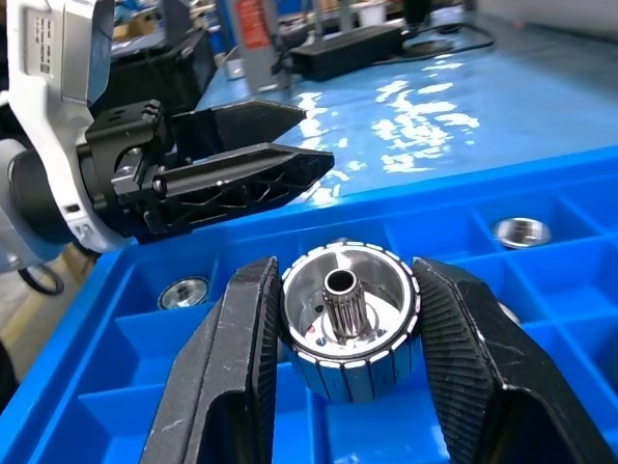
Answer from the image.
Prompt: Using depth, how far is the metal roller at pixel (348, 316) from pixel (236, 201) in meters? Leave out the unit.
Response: 0.086

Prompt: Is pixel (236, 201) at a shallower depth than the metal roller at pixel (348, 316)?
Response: nope

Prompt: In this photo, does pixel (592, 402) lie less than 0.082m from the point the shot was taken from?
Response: nope

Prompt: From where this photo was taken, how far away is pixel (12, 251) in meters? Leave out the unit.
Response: 0.178

